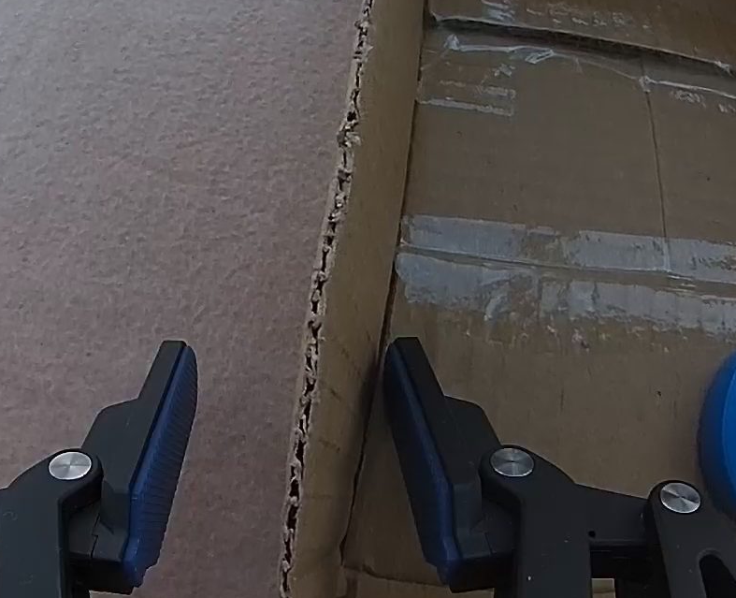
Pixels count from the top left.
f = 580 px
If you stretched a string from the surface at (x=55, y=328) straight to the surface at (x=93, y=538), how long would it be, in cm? Estimated: 8.7 cm.
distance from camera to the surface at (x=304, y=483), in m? 0.075 m or so.
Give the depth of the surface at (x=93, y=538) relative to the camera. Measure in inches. That's 2.7 in.
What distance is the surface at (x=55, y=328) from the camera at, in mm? 139 mm.
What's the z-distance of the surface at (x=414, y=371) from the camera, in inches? I'd estimate 4.3 in.
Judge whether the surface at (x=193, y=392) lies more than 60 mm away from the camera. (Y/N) Y
